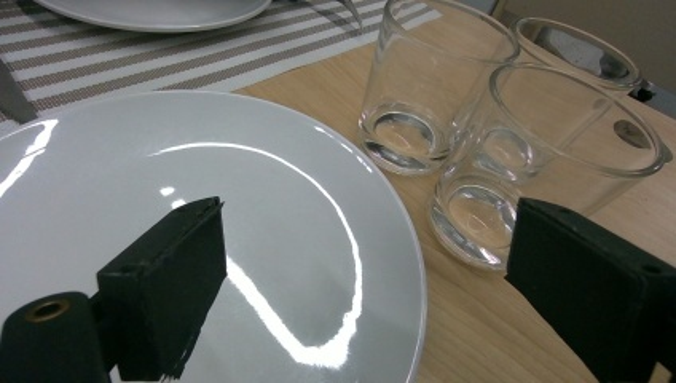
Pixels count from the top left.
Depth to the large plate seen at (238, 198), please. 18.2 centimeters or so.
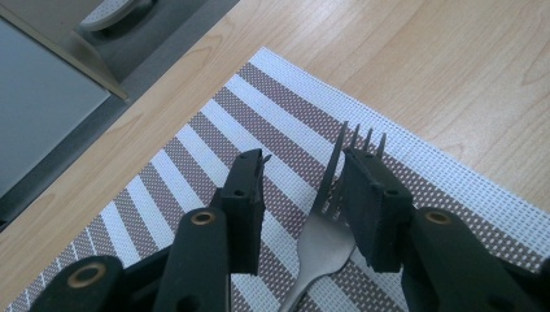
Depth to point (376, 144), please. 13.1 centimeters or so.
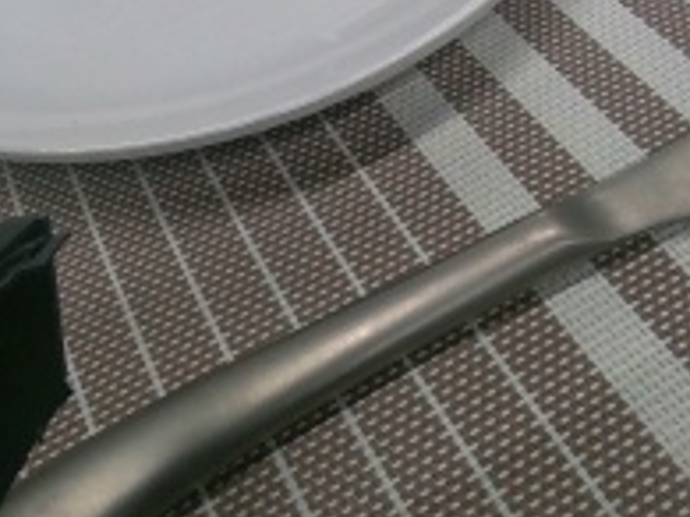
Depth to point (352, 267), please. 13.9 centimeters or so.
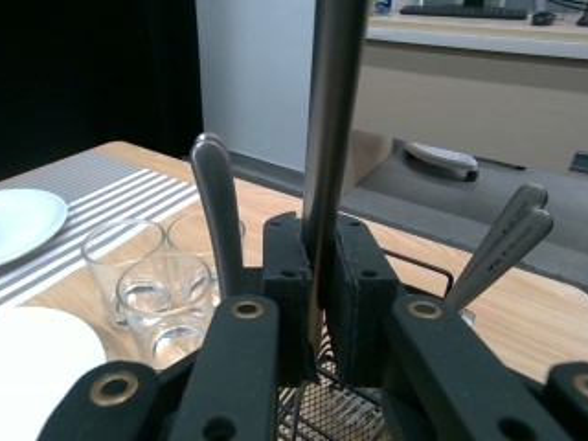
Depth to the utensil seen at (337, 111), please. 6.9 centimeters or so.
